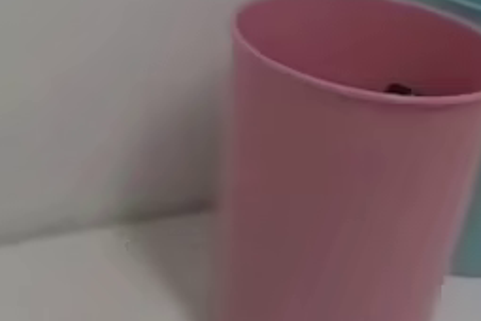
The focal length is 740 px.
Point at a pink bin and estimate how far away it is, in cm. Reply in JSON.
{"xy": [342, 221], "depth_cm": 39.8}
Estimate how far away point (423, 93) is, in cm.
49.8
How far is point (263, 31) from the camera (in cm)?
47.9
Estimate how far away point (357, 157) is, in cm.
37.8
